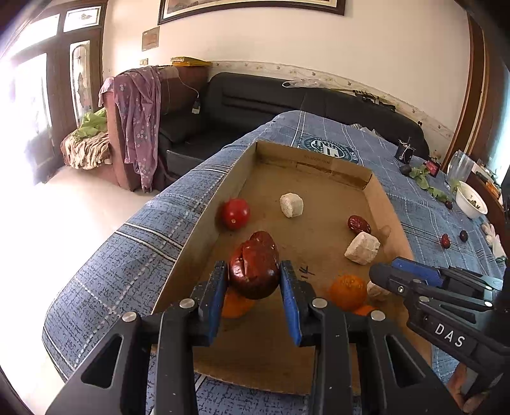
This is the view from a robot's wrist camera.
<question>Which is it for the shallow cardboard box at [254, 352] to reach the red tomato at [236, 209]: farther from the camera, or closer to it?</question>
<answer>farther</answer>
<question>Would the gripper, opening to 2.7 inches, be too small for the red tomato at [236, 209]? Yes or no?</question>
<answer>no</answer>
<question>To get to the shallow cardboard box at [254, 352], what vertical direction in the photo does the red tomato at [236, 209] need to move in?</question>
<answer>down</answer>
